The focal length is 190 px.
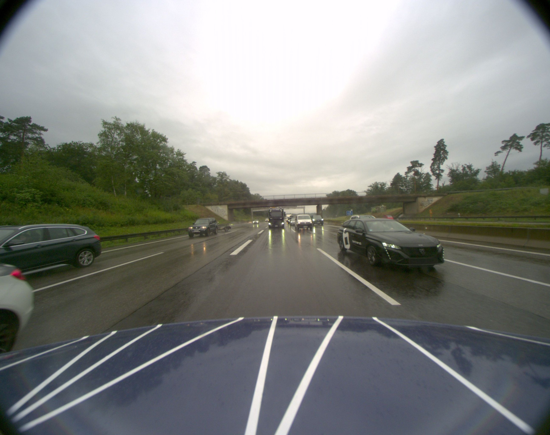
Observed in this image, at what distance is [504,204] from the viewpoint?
1247 inches

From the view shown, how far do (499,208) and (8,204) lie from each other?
58.0 meters

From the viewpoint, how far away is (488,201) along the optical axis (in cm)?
3469

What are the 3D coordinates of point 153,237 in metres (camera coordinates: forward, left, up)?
(18.04, 11.41, -1.64)

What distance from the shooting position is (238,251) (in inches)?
391

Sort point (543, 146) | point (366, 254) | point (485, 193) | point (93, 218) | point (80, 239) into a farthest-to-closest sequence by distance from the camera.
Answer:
point (543, 146) > point (485, 193) > point (93, 218) > point (80, 239) > point (366, 254)

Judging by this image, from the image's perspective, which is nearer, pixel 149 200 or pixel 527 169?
pixel 149 200

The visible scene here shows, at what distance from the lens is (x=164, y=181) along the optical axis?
96.0ft

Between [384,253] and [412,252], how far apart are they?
0.75 meters

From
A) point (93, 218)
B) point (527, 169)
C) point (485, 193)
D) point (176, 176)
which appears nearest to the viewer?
point (93, 218)

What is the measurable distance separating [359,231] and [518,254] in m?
6.10

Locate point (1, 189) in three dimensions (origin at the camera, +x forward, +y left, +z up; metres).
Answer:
(12.96, 18.41, 2.02)

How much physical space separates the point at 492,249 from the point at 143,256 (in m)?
16.7

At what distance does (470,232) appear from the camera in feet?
33.9

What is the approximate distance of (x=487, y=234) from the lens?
949 cm

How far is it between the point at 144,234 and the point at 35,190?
7.74 meters

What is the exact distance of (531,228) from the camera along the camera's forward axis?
8025mm

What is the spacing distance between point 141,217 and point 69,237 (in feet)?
53.9

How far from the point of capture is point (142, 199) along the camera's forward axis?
1134 inches

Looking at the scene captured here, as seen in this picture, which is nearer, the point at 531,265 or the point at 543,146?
the point at 531,265

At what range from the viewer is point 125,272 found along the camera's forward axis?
20.7ft

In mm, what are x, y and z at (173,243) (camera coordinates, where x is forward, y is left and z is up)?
(15111, 8058, -1833)

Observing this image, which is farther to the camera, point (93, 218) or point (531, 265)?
point (93, 218)
